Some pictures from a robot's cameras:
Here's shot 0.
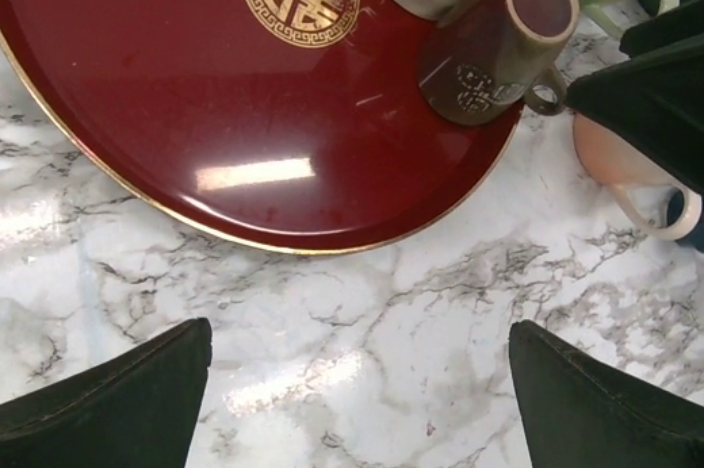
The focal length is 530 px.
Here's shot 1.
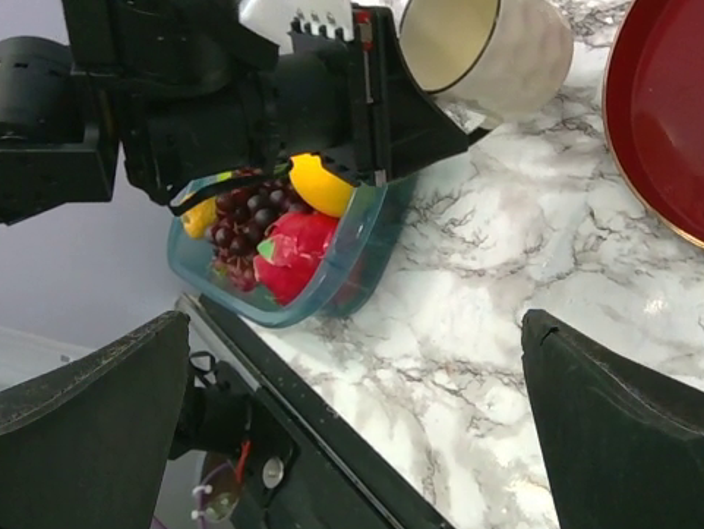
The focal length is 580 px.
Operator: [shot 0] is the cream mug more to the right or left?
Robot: Right
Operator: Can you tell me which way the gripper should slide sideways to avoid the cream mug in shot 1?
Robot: Left
